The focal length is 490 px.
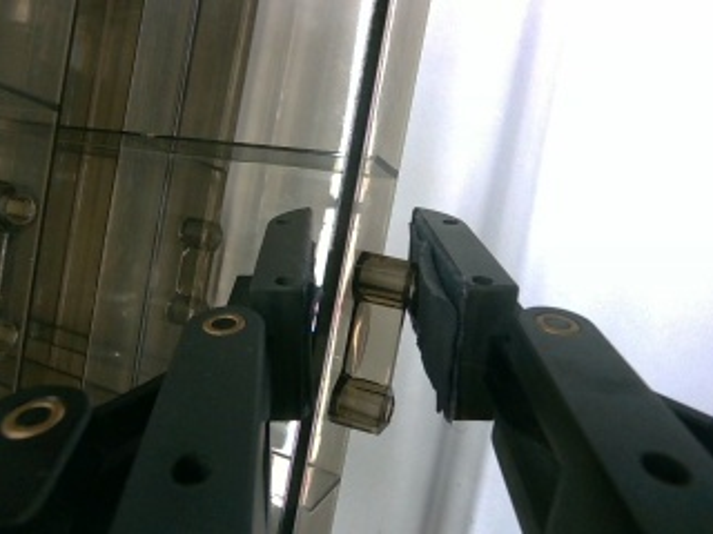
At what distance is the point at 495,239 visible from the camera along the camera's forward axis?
14.8 centimetres

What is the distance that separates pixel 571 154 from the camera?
0.143 metres

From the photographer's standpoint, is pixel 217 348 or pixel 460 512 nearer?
pixel 217 348

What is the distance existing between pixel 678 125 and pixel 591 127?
21 mm

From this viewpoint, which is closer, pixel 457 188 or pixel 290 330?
pixel 290 330

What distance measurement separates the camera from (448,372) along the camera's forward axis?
0.079m

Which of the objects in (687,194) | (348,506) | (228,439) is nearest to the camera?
(228,439)

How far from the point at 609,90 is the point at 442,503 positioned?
13.2 centimetres

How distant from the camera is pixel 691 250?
0.134 m

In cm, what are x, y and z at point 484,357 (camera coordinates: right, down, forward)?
(2.0, 1.4, 7.6)

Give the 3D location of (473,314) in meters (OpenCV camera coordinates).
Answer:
(0.018, 0.007, 0.074)

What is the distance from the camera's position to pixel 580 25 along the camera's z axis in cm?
14.2

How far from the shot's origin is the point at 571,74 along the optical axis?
14.3 cm

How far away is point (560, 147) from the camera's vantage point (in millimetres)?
143

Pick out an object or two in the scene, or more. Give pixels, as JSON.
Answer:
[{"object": "small clear drawer handle", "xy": [368, 334]}]

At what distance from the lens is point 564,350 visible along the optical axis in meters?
0.065

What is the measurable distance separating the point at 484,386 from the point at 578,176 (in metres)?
0.089
